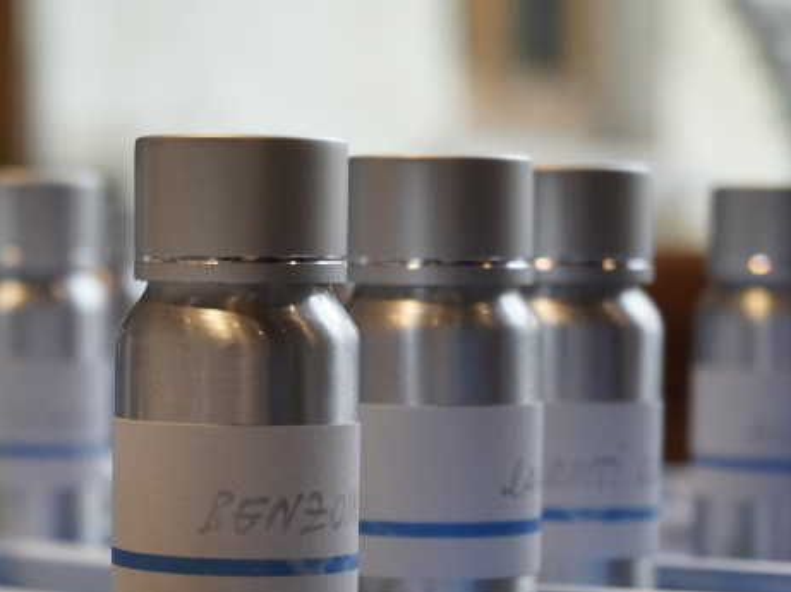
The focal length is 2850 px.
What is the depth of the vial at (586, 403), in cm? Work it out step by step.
Edges: (589, 165), (608, 586)
Real size ≈ 7.9 cm
Size in pixels = √((608 - 589)² + (586 - 165)²) = 421 px
Depth = focal length × real size / size in pixels = 2850 × 7.9 / 421 = 53.5 cm
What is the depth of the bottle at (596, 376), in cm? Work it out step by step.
Edges: (596, 165), (596, 584)
Real size ≈ 7.9 cm
Size in pixels = 584 - 165 = 419 px
Depth = focal length × real size / size in pixels = 2850 × 7.9 / 419 = 53.7 cm
